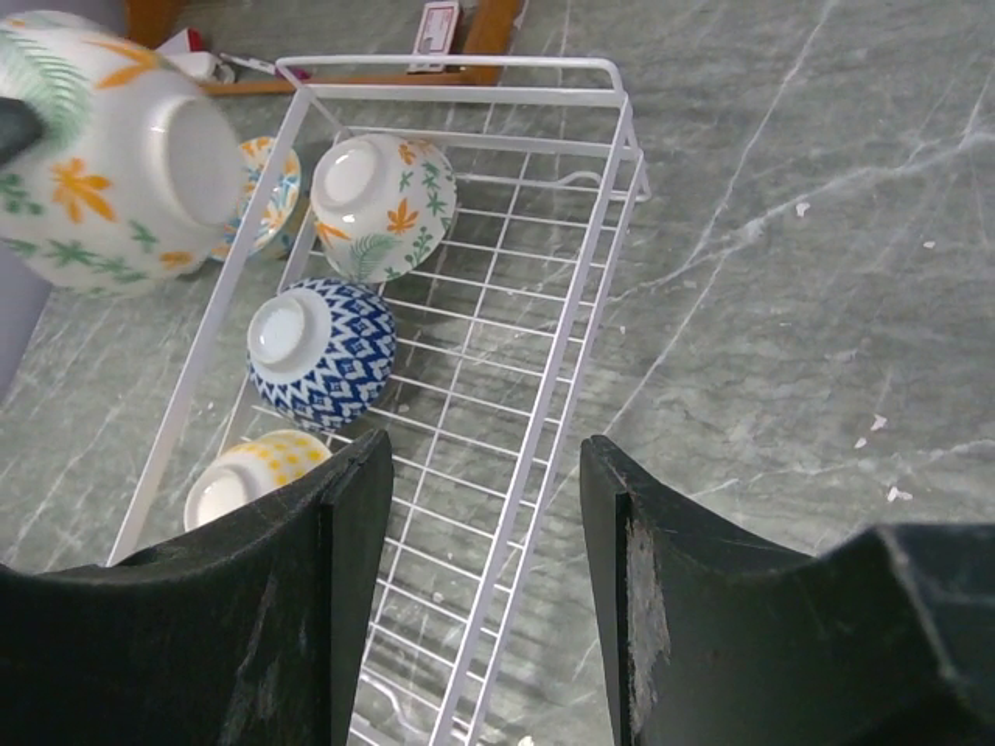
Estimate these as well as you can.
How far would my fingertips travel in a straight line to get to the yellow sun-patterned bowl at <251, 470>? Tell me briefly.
The separation between the fingertips and the yellow sun-patterned bowl at <251, 470> measures 29.7 centimetres.
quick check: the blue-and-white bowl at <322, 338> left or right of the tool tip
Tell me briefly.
The blue-and-white bowl at <322, 338> lies to the gripper's left.
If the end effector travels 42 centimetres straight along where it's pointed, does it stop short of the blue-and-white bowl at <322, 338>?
No
